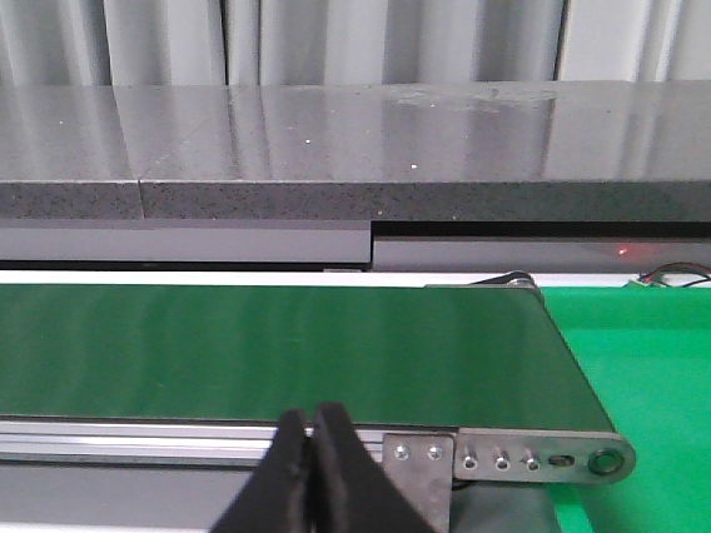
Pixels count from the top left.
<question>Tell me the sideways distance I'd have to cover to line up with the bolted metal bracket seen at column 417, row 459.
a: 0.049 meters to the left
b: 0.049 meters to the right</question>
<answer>b: 0.049 meters to the right</answer>
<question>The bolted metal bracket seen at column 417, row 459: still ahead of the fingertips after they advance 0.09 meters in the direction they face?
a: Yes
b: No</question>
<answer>a: Yes</answer>
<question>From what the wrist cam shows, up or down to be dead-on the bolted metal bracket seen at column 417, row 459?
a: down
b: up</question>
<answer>a: down</answer>
